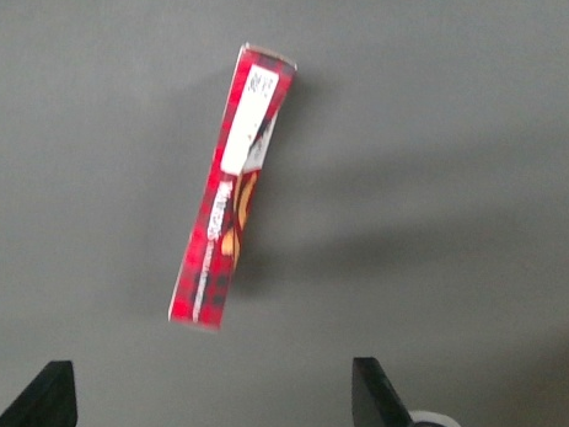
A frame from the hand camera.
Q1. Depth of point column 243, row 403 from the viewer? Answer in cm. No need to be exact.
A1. It's about 50 cm away.

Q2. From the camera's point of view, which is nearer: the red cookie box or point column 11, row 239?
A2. The red cookie box.

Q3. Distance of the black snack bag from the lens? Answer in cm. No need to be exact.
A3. The camera can't see the black snack bag from here.

